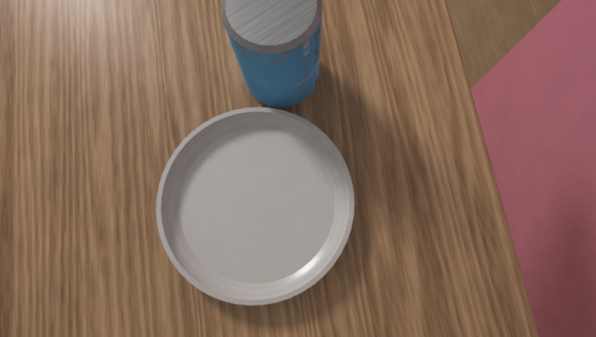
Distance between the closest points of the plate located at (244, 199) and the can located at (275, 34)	0.7 centimetres
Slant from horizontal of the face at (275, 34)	0°
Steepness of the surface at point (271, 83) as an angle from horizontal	90°
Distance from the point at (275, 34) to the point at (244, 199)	15.1 centimetres
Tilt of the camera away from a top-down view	13°
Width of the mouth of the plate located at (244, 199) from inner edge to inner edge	16.7 centimetres
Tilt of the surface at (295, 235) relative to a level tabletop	0°
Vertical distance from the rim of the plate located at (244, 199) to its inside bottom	1.4 centimetres
